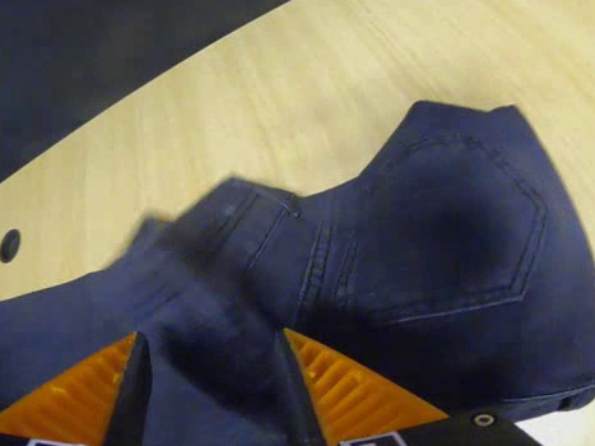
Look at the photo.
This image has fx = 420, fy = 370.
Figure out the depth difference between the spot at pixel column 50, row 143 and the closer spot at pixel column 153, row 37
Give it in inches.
About 5.3 in
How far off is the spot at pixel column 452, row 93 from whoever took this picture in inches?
About 14.2 in
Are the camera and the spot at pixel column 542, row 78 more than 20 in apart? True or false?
False
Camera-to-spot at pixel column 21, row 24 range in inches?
About 12.8 in
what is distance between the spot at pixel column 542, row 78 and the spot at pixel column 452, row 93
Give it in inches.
About 3.9 in
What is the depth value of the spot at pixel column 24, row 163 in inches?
About 23.2 in
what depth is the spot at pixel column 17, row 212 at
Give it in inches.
About 21.6 in
